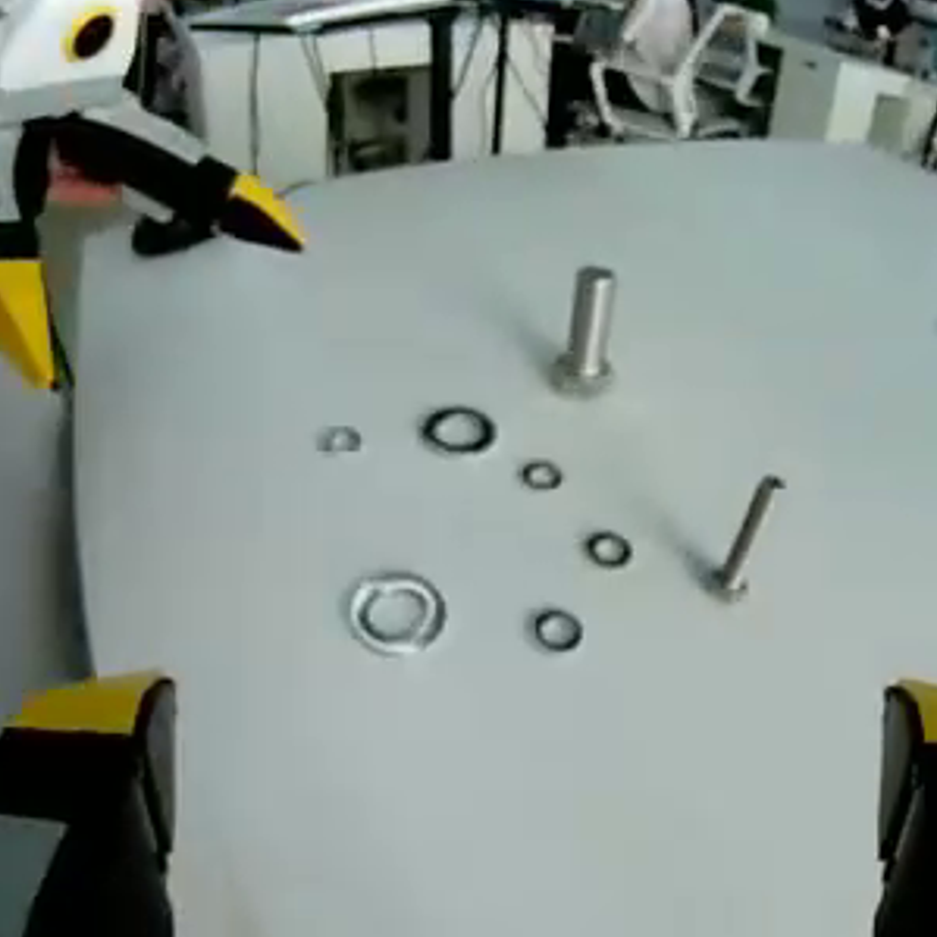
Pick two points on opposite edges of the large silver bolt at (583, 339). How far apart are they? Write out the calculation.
Actual span ≈ 5.1 cm
Edges: (582, 396), (586, 268)
Apparent span = √((586 − 582)² + (396 − 268)²) = 128 px
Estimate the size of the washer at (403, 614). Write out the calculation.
Actual span ≈ 3.0 cm
Edges: (349, 614), (446, 614)
Apparent span = 446 − 349 = 97 px
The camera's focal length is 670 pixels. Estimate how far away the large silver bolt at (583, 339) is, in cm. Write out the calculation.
Distance from the camera = focal length × actual span / apparent span = 670 × 5.1 / 128 = 26.7 cm
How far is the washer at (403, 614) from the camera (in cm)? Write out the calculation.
Distance from the camera = focal length × actual span / apparent span = 670 × 3.0 / 97 = 20.7 cm
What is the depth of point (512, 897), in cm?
13.9
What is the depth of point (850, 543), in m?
0.22
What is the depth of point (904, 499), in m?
0.23
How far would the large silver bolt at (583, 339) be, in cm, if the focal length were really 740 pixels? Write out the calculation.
Distance from the camera = focal length × actual span / apparent span = 740 × 5.1 / 128 = 29.5 cm
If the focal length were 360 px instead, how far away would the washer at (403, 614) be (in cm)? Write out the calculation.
Distance from the camera = focal length × actual span / apparent span = 360 × 3.0 / 97 = 11.1 cm
